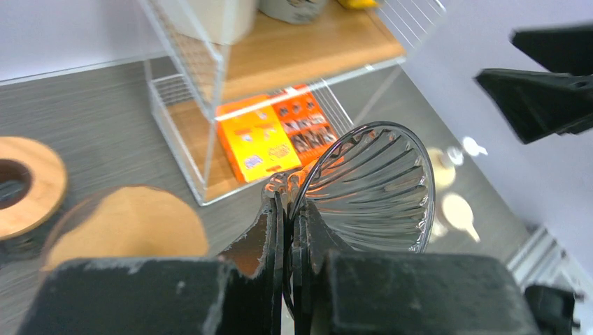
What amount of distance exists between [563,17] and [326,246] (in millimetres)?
742

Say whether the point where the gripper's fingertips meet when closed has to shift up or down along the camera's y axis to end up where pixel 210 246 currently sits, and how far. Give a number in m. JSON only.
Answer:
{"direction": "down", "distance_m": 0.104}

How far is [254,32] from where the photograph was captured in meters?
0.34

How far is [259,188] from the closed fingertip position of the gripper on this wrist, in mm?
392

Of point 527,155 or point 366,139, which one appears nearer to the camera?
point 366,139

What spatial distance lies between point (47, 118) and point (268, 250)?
55.7cm

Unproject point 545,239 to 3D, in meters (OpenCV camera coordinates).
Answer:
(0.590, 0.170, 0.710)

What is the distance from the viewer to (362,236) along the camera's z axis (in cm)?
18.1

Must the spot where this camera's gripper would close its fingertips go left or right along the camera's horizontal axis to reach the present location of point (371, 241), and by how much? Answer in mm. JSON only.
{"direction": "right", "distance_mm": 48}

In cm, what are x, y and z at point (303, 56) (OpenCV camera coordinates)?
(0.9, -13.1, 35.3)

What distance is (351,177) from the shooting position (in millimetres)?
170

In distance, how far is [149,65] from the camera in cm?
57.5

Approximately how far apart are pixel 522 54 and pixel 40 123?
2.956 ft

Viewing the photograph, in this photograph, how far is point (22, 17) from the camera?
1.414ft

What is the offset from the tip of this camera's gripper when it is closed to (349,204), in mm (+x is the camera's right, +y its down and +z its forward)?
(34, 3, 27)

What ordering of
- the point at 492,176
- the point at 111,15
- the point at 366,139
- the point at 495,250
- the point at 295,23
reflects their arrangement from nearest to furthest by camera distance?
the point at 366,139, the point at 295,23, the point at 111,15, the point at 495,250, the point at 492,176

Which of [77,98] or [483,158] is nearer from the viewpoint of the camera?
[77,98]

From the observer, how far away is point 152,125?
0.52 meters

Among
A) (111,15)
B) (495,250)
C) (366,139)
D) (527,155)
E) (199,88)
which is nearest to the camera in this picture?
(366,139)

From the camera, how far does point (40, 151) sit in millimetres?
351

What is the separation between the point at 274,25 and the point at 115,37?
34.6cm

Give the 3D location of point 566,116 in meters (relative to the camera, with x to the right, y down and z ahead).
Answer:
(0.226, -0.044, 0.250)

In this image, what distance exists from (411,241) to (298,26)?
11.84 inches

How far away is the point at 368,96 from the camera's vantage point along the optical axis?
0.73m

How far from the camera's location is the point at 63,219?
0.23 meters

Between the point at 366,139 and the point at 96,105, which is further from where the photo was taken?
the point at 96,105

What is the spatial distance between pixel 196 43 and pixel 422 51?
2.199ft
